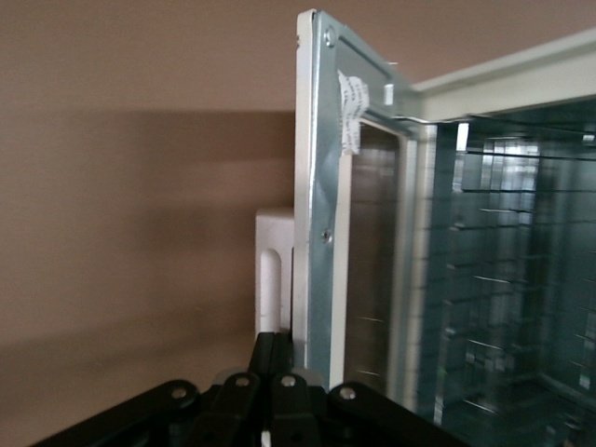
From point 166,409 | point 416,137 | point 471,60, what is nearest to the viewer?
point 166,409

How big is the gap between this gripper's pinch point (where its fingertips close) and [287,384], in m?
0.05

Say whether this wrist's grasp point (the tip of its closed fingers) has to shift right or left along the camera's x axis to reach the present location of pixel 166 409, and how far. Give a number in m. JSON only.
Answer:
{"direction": "left", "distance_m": 0.026}

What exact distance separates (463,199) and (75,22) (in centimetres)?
27.7

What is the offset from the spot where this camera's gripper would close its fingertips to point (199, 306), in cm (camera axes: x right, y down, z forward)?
(-6.3, 0.5, 9.9)

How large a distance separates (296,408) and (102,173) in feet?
0.63

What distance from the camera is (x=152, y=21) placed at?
8.64 inches

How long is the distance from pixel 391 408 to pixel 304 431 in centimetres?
2.9

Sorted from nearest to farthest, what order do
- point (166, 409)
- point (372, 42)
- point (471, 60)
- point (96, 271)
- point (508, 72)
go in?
1. point (166, 409)
2. point (508, 72)
3. point (96, 271)
4. point (372, 42)
5. point (471, 60)

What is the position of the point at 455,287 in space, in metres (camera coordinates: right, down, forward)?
(0.121, 0.050, 0.281)

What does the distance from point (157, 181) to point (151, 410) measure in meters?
0.17

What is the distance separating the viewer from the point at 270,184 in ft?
0.87

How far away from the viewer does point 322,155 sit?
0.458 ft

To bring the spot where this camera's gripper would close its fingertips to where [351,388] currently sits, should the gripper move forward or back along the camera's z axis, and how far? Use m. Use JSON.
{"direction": "back", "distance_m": 0.052}

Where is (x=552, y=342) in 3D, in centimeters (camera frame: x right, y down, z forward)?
(23.5, 11.1, 33.3)

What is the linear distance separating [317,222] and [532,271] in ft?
0.89

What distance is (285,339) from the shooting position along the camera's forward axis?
14.2 cm

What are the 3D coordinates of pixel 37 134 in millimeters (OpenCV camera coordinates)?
(-150, -51, 201)

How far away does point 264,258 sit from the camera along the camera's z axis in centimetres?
17.3

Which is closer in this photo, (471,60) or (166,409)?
(166,409)

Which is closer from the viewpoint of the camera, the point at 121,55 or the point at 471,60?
the point at 121,55

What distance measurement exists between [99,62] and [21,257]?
0.401 ft

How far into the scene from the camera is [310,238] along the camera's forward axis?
0.453ft

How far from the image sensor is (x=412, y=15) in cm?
30.3

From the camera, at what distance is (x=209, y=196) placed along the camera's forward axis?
247 mm

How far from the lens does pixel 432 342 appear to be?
0.912 feet
